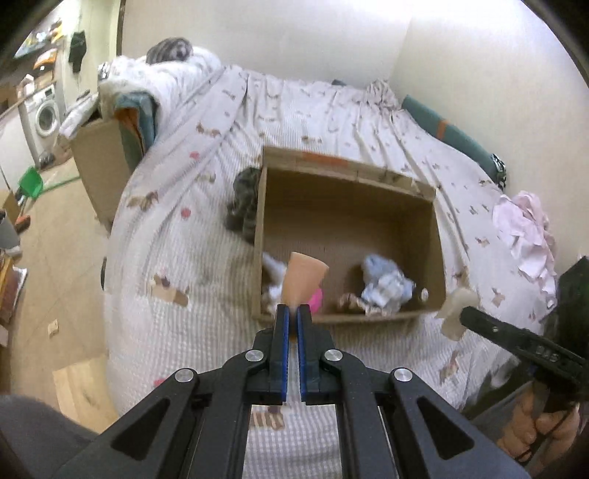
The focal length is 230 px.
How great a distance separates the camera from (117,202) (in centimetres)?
69.8

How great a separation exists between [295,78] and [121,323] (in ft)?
5.810

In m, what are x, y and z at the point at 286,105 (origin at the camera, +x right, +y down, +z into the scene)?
(-0.024, -0.637, 0.848)

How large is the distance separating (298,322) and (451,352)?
1.227 ft

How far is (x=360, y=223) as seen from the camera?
15.74 inches

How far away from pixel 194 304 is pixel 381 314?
26.6 cm

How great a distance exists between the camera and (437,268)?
0.311 metres

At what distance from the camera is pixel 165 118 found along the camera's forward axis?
0.442 meters

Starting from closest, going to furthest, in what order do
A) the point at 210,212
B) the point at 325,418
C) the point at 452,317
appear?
the point at 452,317
the point at 325,418
the point at 210,212

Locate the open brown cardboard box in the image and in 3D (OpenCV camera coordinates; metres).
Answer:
[436, 254], at (0.235, 0.007, 0.315)

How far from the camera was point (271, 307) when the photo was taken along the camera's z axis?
0.286 meters

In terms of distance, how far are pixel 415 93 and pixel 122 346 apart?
1.982 meters

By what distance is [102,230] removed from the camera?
0.855 metres

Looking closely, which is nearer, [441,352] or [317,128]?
[441,352]

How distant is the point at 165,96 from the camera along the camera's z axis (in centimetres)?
40.0

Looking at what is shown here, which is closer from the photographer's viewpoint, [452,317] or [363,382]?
[363,382]

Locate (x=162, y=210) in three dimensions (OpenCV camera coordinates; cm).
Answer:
(-24.7, -7.7, 37.9)

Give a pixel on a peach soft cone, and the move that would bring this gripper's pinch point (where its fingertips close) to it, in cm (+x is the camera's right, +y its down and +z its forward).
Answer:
(304, 278), offset (0.7, -1.8, 0.1)

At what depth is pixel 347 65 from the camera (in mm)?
1267
